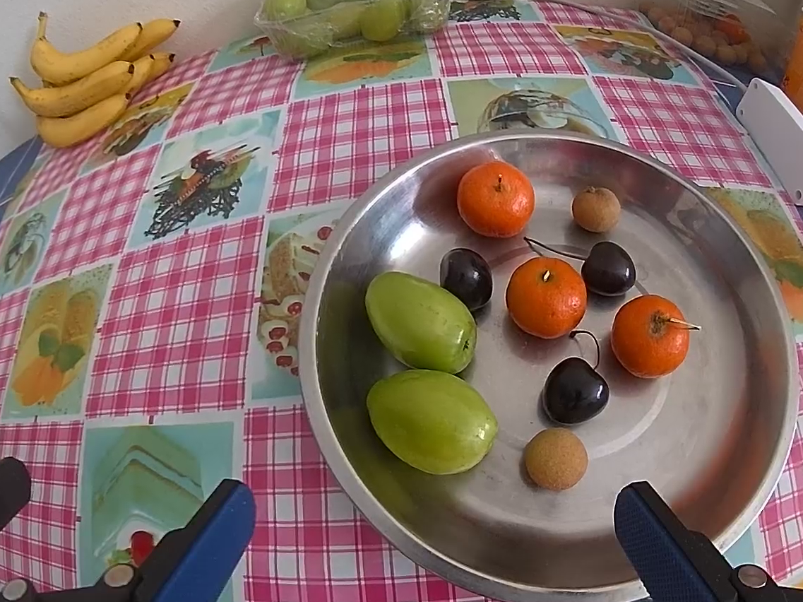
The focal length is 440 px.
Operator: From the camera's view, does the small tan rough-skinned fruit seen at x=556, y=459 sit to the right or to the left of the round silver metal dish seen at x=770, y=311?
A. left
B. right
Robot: A
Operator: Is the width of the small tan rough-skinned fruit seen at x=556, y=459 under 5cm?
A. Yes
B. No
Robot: A
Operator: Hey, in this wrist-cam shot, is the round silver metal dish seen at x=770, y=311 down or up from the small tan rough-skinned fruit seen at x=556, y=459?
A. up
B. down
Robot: A
